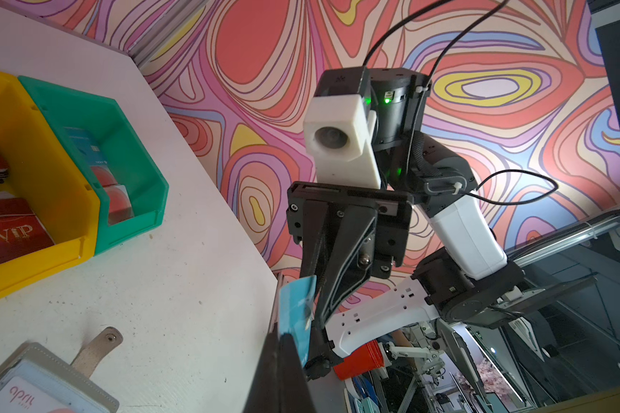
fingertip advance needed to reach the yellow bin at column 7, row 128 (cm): 20
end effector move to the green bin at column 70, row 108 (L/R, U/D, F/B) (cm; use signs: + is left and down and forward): (26, -6, 27)
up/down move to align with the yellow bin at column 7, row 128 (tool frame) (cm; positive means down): -5
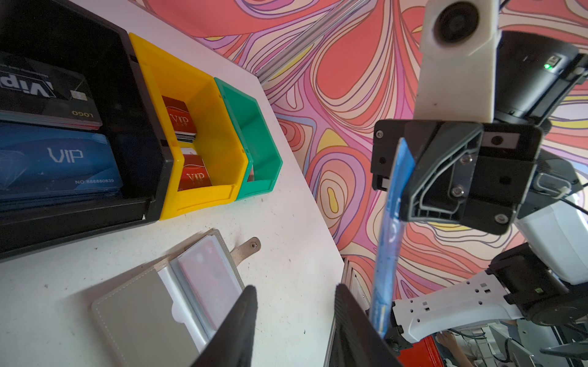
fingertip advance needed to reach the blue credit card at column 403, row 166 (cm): 3
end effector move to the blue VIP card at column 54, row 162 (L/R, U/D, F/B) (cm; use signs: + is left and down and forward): (20, -2, 10)
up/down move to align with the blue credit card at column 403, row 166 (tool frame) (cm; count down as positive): -5
